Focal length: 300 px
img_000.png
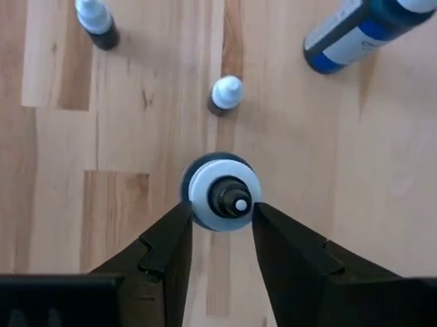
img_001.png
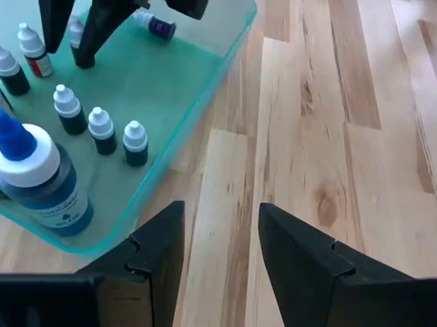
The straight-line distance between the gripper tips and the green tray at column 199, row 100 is 192 millimetres.
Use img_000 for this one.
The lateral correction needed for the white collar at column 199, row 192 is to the left.
